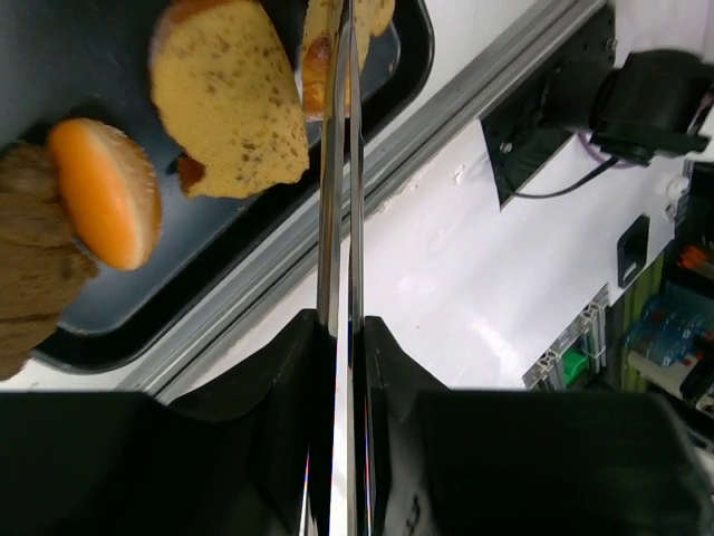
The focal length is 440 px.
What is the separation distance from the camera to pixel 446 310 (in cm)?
52.5

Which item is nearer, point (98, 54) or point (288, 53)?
point (98, 54)

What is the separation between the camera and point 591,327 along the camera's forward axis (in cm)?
82.1

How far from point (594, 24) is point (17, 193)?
0.510 metres

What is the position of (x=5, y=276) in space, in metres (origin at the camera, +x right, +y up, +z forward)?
(-0.164, -0.002, 0.202)

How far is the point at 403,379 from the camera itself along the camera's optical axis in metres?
0.089

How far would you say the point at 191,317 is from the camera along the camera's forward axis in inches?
12.86

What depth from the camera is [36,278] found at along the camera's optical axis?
0.212 m

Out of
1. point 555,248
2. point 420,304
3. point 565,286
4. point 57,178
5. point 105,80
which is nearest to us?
point 57,178

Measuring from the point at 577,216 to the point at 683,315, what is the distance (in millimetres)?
4541

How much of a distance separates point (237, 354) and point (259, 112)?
19.7 cm

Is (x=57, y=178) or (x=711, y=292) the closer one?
(x=57, y=178)

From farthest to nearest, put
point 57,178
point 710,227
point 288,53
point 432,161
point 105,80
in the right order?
point 710,227 → point 432,161 → point 288,53 → point 105,80 → point 57,178

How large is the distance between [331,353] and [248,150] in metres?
0.205

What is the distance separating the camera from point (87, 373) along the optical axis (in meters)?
0.278

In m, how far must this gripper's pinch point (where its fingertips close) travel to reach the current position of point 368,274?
0.267

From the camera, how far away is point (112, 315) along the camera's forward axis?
0.967 ft

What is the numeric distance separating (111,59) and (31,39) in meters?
0.034

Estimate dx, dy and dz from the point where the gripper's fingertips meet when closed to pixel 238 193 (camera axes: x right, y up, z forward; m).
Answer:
(-0.071, 0.068, 0.135)

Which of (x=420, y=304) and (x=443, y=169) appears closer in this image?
(x=443, y=169)

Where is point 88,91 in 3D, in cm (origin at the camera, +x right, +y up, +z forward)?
(-14.4, 9.7, 23.3)

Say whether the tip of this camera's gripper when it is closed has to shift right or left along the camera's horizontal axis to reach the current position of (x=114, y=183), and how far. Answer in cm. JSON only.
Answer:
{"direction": "left", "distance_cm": 11.4}

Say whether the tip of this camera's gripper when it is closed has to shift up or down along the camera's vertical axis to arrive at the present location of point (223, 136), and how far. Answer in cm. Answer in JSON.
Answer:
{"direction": "up", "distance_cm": 9.8}

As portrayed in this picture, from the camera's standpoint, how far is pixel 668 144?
1.133ft

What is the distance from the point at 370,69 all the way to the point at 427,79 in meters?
0.061

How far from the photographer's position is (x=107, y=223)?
223 millimetres

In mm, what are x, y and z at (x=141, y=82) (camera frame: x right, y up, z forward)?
(-122, 107, 245)
